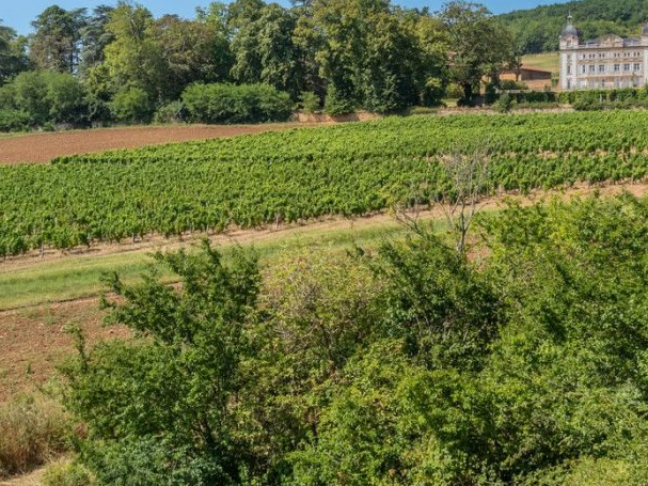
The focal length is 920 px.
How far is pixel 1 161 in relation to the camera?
6357 centimetres

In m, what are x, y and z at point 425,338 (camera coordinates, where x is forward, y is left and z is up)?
(13.91, -1.54, -1.43)

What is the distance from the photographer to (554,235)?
15129 mm

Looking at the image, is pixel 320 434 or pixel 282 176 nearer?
pixel 320 434

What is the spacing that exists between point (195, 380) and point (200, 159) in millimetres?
45684

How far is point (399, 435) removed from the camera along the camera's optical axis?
11.4 m

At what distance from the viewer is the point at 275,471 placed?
12855 mm

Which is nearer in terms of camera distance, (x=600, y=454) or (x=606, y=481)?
(x=606, y=481)

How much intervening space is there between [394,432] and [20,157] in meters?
59.2

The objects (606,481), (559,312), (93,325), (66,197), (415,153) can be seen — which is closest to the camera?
(606,481)

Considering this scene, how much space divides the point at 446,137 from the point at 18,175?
28608 millimetres

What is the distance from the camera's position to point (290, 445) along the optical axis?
13.2 m

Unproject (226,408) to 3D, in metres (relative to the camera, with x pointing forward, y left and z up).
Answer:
(13.43, 1.41, -2.40)

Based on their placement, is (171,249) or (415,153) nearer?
(171,249)

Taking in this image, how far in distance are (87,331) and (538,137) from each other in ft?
145

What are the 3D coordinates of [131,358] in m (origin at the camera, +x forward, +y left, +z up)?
(12.88, 2.68, -1.61)

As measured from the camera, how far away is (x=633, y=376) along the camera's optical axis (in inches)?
440

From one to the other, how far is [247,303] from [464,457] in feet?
14.8

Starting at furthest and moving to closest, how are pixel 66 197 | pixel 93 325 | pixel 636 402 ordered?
pixel 66 197, pixel 93 325, pixel 636 402

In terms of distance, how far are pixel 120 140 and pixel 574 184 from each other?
4319 centimetres

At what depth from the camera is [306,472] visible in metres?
11.8

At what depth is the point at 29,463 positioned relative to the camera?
51.6 feet

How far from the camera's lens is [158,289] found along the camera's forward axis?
13.5 meters
